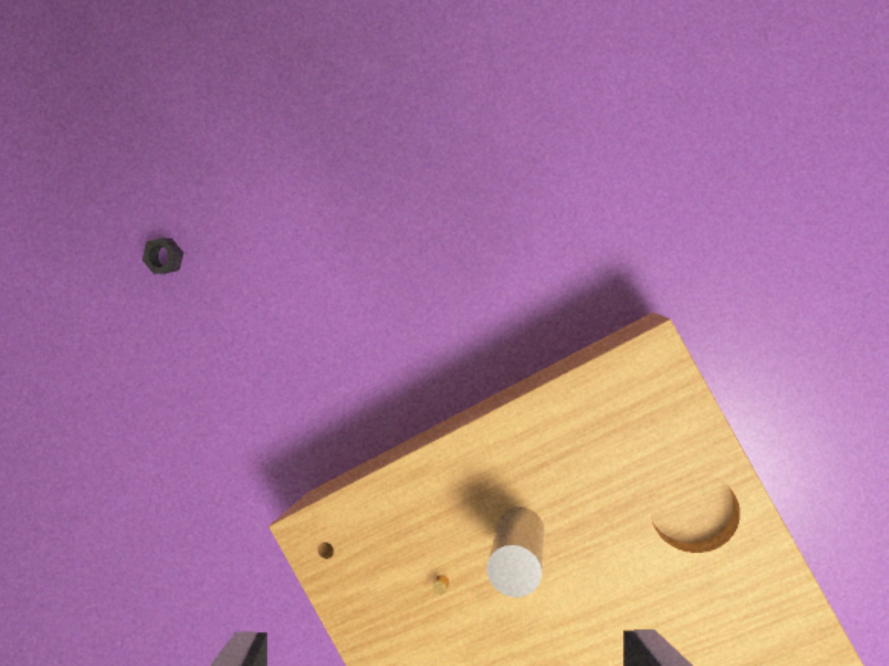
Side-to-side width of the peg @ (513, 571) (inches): 0.9
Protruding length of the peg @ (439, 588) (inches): 0.3
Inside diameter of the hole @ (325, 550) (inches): 0.3
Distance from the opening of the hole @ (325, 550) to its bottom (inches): 0.5
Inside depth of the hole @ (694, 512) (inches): 0.5
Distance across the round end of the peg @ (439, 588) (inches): 0.3
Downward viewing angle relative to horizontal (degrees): 79
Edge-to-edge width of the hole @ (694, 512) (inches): 1.4
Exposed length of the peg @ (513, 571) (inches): 1.8
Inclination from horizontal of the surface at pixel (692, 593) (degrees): 0
